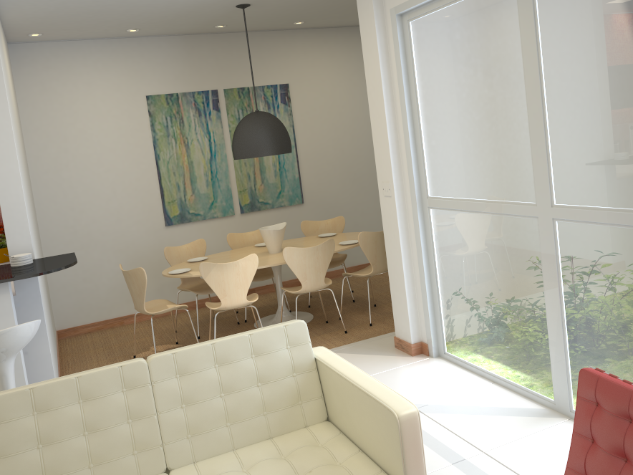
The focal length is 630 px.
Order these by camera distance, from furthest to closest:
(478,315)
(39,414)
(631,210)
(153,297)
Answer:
(153,297) > (478,315) > (631,210) > (39,414)

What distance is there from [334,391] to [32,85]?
17.4ft

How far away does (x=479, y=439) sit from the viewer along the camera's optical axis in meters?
3.69

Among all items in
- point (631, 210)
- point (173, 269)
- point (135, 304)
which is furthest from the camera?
point (173, 269)

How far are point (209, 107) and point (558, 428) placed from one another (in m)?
5.26

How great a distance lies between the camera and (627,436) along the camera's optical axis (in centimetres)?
222

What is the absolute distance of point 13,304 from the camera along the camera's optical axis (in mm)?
4055

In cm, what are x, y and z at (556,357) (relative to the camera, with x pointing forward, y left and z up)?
(380, -143, -71)

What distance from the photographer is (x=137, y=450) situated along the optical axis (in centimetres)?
285

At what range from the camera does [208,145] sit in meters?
7.44

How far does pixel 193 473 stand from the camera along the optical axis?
282 cm

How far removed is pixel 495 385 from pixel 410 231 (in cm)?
131

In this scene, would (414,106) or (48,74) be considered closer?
(414,106)

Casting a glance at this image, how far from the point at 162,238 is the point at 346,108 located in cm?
284

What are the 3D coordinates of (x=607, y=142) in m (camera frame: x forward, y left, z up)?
(3.16, -1.47, 0.48)

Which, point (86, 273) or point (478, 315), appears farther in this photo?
point (86, 273)

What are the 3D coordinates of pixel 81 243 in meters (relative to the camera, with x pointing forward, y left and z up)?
(7.03, 2.58, -0.06)

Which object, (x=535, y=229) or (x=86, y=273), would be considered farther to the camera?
(x=86, y=273)

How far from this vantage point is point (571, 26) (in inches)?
127

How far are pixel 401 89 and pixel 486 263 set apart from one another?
1460mm

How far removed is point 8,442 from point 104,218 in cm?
467

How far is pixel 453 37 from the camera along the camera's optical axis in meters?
4.14

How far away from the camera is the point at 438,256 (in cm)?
481
